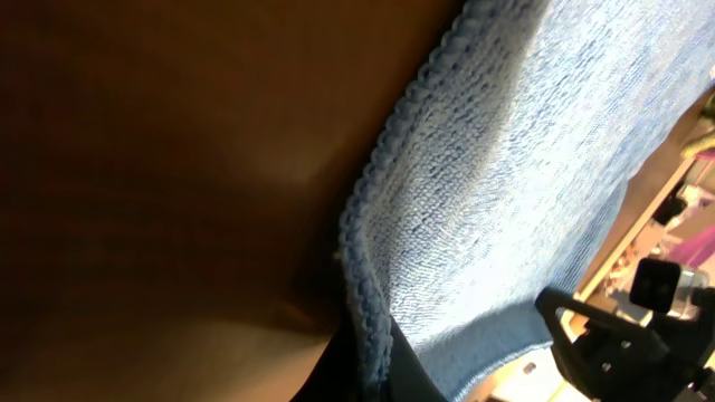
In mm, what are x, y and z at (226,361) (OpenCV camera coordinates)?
(-29, 34, 77)

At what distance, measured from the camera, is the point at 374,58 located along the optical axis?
64 mm

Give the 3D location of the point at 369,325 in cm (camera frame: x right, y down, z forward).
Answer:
(0.2, 2.6, 7.7)

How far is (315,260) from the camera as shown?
8.1 centimetres

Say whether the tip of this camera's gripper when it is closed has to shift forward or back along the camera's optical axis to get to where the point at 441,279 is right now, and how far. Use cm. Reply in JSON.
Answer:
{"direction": "forward", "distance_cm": 4.6}

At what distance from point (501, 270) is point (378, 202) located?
0.420ft

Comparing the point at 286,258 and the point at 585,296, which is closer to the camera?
the point at 286,258

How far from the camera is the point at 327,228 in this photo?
79 millimetres

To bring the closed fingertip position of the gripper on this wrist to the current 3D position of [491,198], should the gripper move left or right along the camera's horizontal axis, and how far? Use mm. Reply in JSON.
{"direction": "right", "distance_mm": 48}

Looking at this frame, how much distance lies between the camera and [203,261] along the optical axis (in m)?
0.061

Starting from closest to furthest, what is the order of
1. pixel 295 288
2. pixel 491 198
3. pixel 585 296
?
pixel 295 288 < pixel 491 198 < pixel 585 296

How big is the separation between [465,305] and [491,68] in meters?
0.123

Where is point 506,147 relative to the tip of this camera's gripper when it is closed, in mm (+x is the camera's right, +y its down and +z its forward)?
(49, -51, 23)

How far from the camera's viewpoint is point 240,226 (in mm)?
62

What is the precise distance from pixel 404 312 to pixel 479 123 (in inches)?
2.85

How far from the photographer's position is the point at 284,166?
0.205 feet

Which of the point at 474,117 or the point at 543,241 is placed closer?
the point at 474,117

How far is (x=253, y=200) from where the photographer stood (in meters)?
0.061

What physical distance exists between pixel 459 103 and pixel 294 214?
5.0 cm

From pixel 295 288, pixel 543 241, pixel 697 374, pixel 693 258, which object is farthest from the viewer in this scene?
pixel 693 258

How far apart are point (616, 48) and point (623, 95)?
0.148 ft

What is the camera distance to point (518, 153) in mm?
127

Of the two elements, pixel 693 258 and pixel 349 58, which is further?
pixel 693 258

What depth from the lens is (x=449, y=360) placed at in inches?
7.40

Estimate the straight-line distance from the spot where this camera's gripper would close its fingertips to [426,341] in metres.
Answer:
0.083

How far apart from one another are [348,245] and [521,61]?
0.225 feet

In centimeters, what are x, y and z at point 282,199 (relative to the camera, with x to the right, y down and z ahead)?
(-1.4, 0.0, 6.6)
